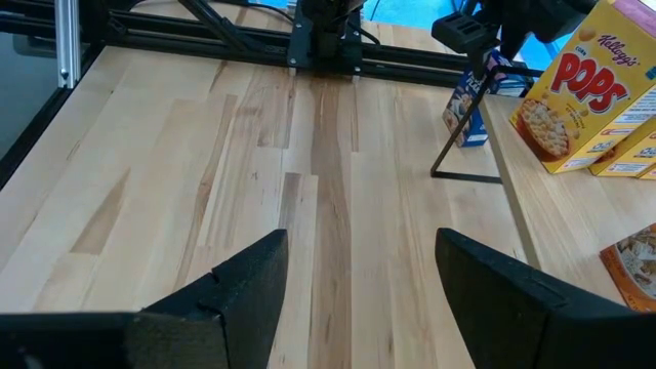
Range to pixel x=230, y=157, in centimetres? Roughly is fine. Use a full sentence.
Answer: Pixel x=230, y=157 appears at a camera distance of 45 centimetres.
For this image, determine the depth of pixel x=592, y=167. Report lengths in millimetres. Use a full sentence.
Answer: Looking through the camera, pixel x=592, y=167 is about 301 millimetres away.
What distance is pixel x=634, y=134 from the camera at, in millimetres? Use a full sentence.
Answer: In this image, the depth of pixel x=634, y=134 is roughly 265 millimetres.
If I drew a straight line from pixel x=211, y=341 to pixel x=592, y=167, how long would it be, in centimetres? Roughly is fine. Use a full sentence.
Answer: Pixel x=592, y=167 lies at a distance from pixel x=211, y=341 of about 36 centimetres.
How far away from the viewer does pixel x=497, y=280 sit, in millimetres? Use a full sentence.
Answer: From where the picture was taken, pixel x=497, y=280 is about 72 millimetres away.
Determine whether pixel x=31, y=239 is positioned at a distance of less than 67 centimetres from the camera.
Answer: yep
